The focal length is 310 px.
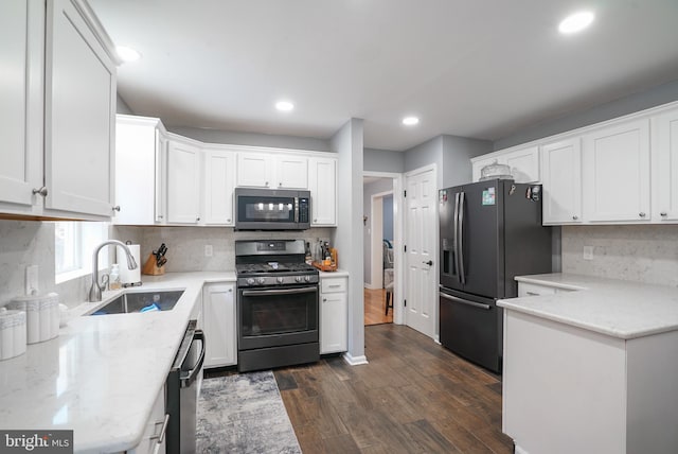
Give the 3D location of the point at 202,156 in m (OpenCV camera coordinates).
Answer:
(-1.39, -0.72, 3.21)

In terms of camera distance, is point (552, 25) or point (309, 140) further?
point (309, 140)

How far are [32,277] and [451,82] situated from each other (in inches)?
112

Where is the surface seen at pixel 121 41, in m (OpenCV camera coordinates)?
(-1.34, -1.13, 1.93)

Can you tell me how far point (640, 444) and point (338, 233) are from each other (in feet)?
8.99

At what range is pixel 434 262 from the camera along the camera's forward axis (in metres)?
3.85

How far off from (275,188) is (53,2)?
2.42 meters

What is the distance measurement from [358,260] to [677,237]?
8.39 ft

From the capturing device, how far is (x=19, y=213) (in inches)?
34.9

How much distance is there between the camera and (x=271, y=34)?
1875mm

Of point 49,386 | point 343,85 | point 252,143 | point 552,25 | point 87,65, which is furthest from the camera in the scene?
point 252,143

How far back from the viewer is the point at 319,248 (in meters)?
3.90

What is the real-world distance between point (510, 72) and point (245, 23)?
1872mm

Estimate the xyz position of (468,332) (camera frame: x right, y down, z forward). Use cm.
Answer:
(132, 107, 319)

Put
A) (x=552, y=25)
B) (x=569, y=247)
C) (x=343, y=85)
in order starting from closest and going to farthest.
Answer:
(x=552, y=25), (x=343, y=85), (x=569, y=247)

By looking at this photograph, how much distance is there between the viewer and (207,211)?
3.22 m

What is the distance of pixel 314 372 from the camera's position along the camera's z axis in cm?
300

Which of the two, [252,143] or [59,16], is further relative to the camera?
[252,143]

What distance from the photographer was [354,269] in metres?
3.23

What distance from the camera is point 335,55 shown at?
2.10 metres

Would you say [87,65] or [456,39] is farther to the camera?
[456,39]

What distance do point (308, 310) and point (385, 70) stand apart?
2232mm

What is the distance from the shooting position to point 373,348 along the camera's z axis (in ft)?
11.8
